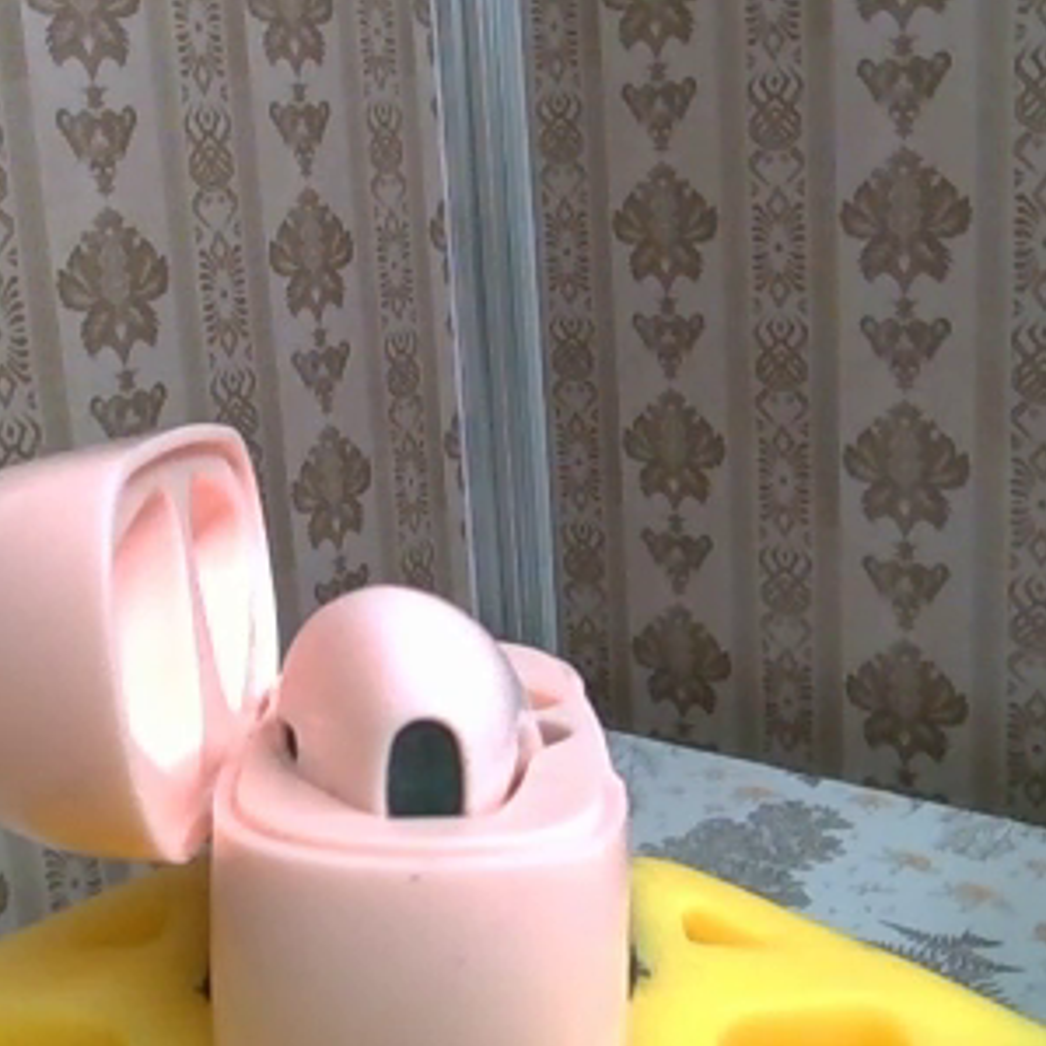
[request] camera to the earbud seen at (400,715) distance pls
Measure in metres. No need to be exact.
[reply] 0.06 metres.
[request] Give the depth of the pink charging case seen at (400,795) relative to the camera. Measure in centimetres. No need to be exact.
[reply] 6 centimetres.
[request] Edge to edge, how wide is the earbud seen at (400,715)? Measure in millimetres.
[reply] 13 millimetres.
